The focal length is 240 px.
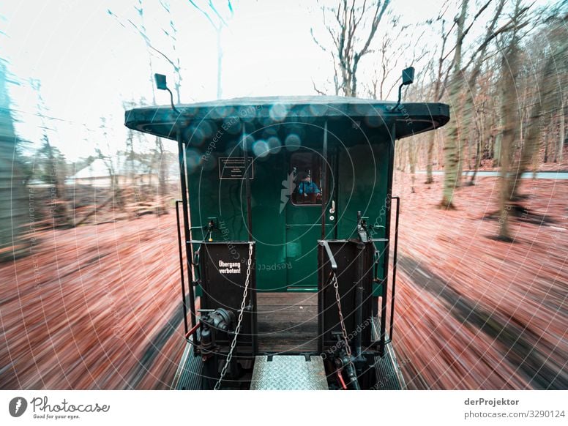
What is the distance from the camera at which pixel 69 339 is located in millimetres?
4678

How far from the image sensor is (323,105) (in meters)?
2.37

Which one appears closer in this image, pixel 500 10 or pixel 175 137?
pixel 175 137

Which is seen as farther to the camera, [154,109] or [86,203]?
[86,203]

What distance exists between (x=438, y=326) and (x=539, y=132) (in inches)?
290

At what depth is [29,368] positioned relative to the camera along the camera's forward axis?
4.07 meters

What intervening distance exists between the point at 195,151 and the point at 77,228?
1592 centimetres

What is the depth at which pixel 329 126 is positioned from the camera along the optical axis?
11.3 ft

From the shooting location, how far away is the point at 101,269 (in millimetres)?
9377

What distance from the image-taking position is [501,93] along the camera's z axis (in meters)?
7.55

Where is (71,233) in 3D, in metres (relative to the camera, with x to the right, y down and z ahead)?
(-12.12, 1.14, 13.78)

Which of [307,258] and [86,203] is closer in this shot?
[307,258]

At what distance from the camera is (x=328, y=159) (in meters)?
3.76

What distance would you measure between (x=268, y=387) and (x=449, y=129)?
10741mm

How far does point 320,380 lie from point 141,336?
3.88m

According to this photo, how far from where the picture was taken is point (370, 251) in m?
2.63

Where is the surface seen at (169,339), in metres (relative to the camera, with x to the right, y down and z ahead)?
(-2.16, 2.38, 4.53)

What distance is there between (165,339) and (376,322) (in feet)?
12.5

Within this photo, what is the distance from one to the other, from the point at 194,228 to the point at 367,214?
105 inches

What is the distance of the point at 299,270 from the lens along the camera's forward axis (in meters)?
4.13

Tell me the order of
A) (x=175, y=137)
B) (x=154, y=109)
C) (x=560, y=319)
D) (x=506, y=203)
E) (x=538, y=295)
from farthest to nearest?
(x=506, y=203) > (x=538, y=295) > (x=560, y=319) > (x=175, y=137) > (x=154, y=109)

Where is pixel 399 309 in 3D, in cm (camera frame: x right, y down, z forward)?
(268, 223, 551)

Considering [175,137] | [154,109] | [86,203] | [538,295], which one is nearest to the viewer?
[154,109]
